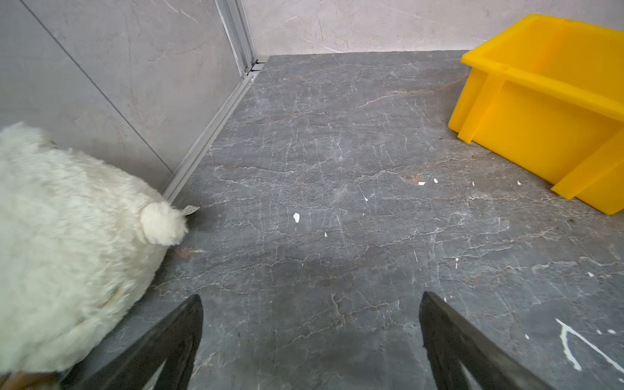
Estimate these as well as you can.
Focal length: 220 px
estimated 3D distance, point (x=361, y=277) to point (x=205, y=331) (cm): 13.0
camera range gap point (x=169, y=136) over point (x=114, y=276) (cm): 17.7
point (x=388, y=259)-point (x=451, y=190) closer to camera: point (x=388, y=259)
